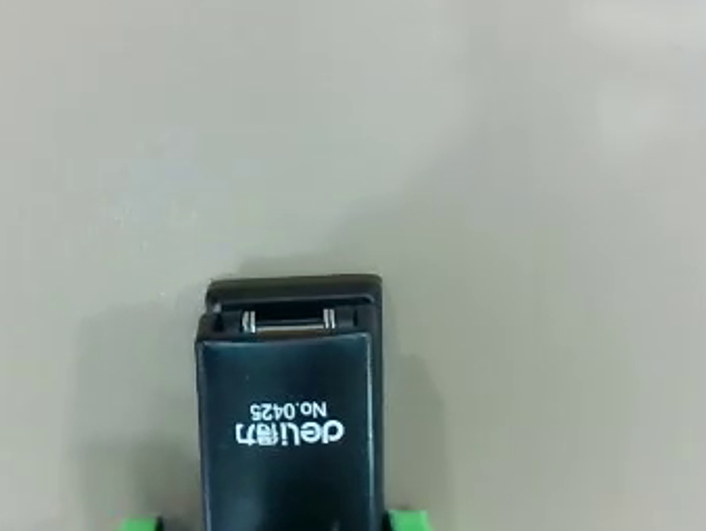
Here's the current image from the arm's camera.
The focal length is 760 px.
**Question:** Quick one: depth of point [552, 446]? Round it. Don't use digits.
**Answer:** Fifteen centimetres

**Question:** How far from the camera would you say point [205, 203] is? Round it. Don't use digits.
**Answer:** Fourteen centimetres

**Question:** Need depth of point [107, 74] from the camera. Round it. Don't use digits.
**Answer:** Thirteen centimetres

